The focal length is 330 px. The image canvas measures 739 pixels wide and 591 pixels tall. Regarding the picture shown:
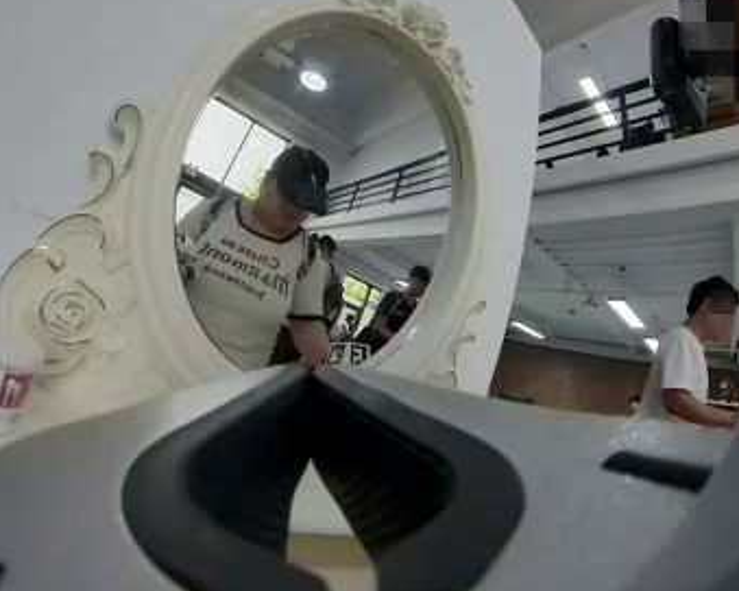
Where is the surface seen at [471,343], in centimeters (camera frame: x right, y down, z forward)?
(17.7, 8.6, 58.6)

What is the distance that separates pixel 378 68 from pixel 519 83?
48.6cm

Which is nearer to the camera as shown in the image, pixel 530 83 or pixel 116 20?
pixel 116 20

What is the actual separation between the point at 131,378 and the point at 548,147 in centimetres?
374.2

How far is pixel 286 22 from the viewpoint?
0.323m

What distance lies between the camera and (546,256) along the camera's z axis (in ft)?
11.517

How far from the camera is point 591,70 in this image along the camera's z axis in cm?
347.2

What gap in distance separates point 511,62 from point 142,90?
2.783 ft

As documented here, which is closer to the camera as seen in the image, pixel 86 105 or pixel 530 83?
pixel 86 105

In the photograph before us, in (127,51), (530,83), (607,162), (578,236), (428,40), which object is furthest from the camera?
(578,236)

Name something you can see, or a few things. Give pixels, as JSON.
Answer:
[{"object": "bottle", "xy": [1, 387]}, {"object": "mirror", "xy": [312, 203]}]

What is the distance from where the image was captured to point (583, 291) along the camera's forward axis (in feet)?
13.559

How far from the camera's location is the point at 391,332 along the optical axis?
516 mm

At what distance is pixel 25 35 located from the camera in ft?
0.490

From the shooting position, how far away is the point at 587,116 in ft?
8.704

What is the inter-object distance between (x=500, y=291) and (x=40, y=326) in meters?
0.737

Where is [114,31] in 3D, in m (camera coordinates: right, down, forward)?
(-0.276, -0.277, 0.211)

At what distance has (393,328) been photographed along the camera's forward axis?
518mm
